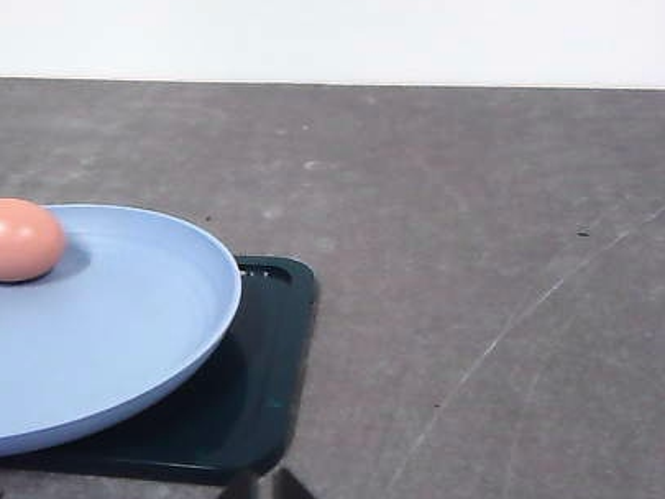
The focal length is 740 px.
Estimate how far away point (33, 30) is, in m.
0.717
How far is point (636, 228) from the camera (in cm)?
44.3
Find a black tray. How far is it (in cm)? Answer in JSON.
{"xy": [224, 422], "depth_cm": 30.1}
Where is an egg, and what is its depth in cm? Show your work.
Location: (9, 240)
Opposite edges: (7, 199), (7, 281)
Size in the image = 281 - 199 = 82 px
Real size ≈ 4.2 cm
Depth = focal length × real size / size in the image = 740 × 4.2 / 82 = 37.9 cm
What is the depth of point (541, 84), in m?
0.675
